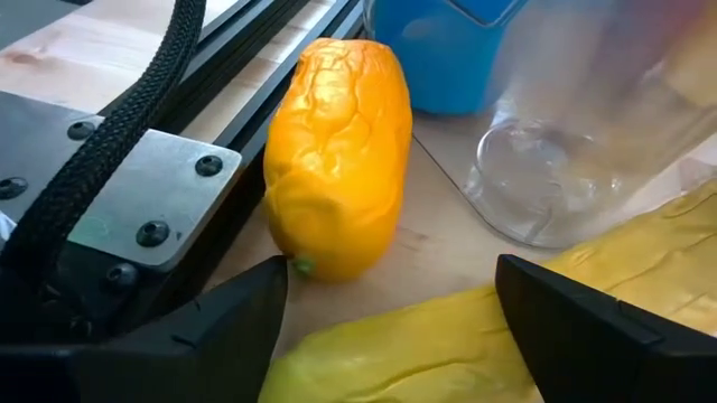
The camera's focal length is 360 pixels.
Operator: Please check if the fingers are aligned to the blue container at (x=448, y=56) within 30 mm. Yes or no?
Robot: no
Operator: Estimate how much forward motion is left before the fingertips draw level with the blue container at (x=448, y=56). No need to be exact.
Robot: 0.08 m
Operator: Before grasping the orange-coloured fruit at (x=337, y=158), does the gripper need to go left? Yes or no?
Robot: yes
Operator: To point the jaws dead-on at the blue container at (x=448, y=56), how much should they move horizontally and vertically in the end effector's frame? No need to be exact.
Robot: right 0.03 m, up 0.06 m
